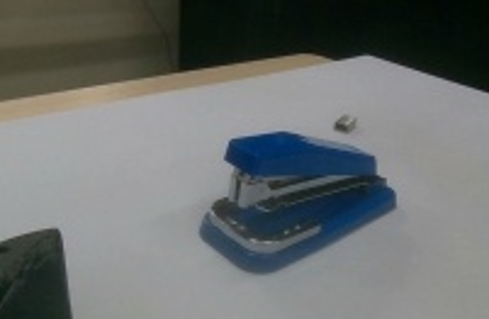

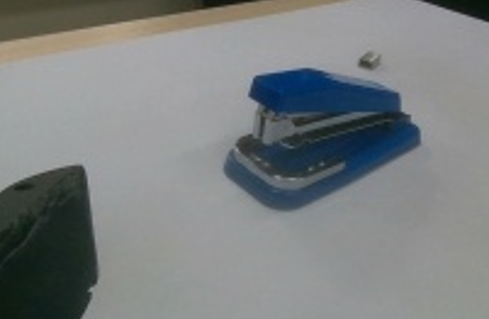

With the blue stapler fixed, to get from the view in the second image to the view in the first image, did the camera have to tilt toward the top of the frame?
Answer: Yes.
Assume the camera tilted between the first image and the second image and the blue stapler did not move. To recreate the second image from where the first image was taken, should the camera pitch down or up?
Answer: Down.
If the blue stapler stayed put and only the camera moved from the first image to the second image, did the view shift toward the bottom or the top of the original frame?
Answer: The bottom.
